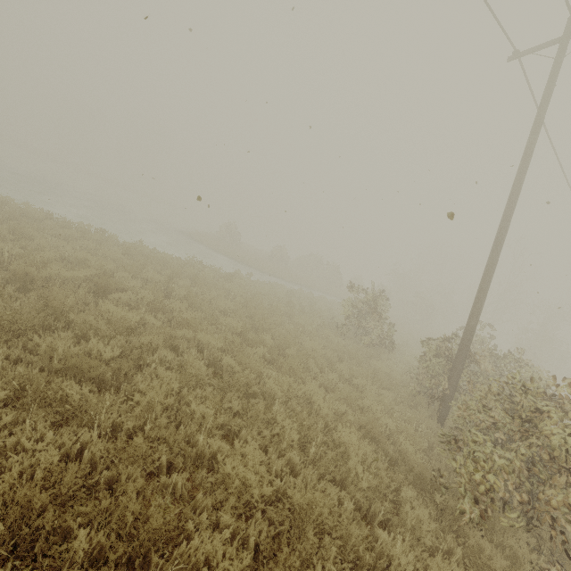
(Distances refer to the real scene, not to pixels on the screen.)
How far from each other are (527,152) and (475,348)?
7.95 meters

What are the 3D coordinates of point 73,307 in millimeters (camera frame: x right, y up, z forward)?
(-4676, -482, 6301)

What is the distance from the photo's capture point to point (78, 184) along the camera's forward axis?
33.8 meters

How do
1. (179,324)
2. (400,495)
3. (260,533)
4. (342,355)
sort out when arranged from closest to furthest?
(260,533) → (400,495) → (179,324) → (342,355)

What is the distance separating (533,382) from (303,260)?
107 feet

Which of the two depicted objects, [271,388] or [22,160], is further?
[22,160]

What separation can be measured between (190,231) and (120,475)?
31.7m

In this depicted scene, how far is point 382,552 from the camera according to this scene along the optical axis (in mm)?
3699

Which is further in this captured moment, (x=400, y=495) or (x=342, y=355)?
(x=342, y=355)

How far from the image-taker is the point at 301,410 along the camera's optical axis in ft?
20.0

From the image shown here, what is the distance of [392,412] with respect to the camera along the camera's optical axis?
7680mm

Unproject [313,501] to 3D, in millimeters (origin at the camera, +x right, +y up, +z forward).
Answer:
(346, -2661, 3512)

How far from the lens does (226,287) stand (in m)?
13.1

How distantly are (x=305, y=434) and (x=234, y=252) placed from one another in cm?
2212

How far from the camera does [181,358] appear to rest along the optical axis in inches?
243

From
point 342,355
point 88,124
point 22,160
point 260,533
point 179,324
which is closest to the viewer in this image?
point 260,533

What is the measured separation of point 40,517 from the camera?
8.52 ft

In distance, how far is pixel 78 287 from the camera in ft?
25.3

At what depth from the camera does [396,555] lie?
11.6ft

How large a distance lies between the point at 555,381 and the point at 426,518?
3.29 metres

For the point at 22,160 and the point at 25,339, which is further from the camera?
the point at 22,160

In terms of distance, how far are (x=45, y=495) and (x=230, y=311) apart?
7730 mm

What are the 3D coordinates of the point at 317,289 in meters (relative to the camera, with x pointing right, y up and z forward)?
(3.15, -0.40, 28.44)
